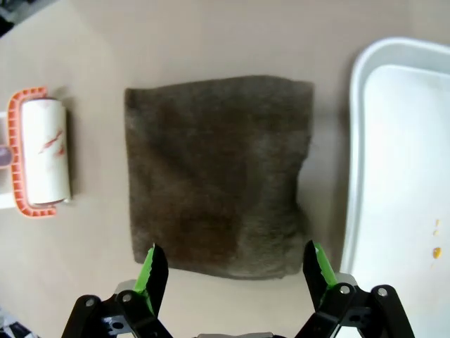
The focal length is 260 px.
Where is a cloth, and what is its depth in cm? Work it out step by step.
Location: (219, 170)
Edge pixels: (219, 79), (219, 276)
Size in pixels = 276 − 79 = 197 px
Real size ≈ 16.7 cm
Depth = focal length × real size / size in pixels = 260 × 16.7 / 197 = 22.0 cm
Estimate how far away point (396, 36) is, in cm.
16.3
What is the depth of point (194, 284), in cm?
23.9
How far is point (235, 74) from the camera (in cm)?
20.2
